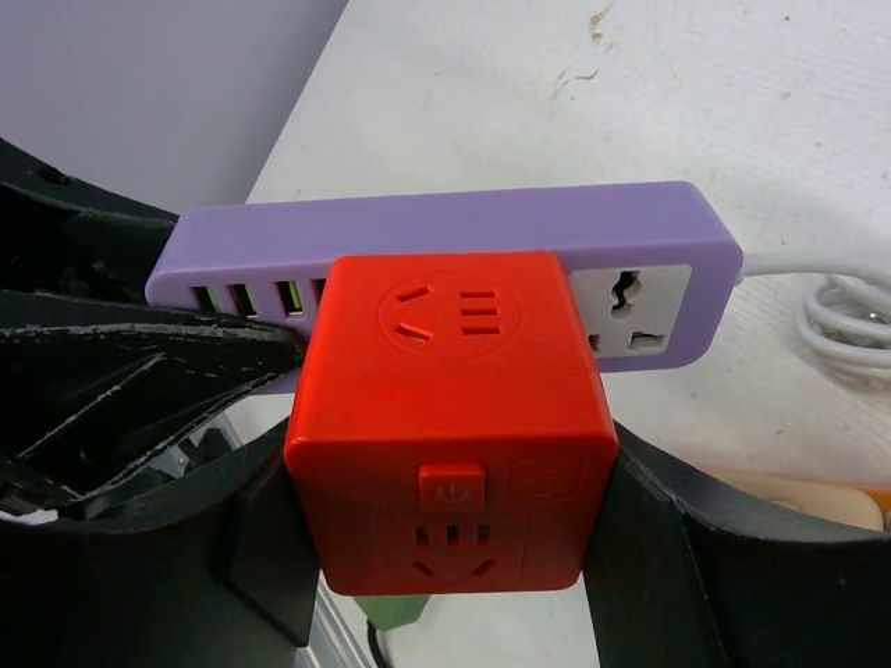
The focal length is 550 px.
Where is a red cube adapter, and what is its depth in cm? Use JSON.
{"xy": [450, 448], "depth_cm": 9.4}
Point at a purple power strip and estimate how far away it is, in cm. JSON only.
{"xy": [252, 260], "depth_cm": 13.7}
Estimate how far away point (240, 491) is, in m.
0.083
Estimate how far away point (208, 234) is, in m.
0.147
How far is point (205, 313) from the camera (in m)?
0.142
